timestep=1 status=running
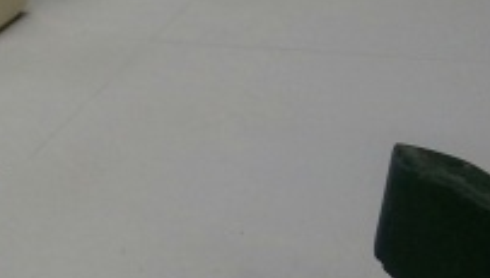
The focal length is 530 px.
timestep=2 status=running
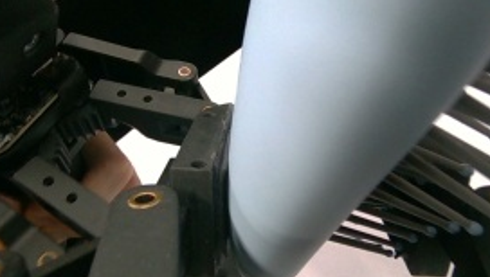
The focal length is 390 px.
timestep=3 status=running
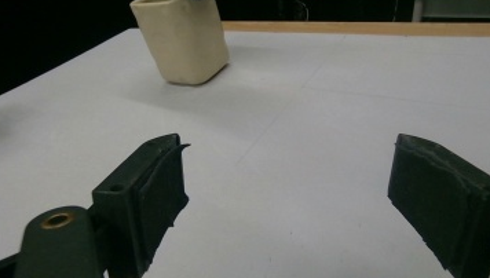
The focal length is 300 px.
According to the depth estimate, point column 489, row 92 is 26 cm from the camera.
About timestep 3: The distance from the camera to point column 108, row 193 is 7 cm.
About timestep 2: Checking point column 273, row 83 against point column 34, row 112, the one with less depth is point column 273, row 83.
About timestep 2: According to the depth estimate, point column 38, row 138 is 14 cm from the camera.
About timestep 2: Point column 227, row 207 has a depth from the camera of 8 cm.
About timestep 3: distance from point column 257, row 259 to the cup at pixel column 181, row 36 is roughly 27 cm
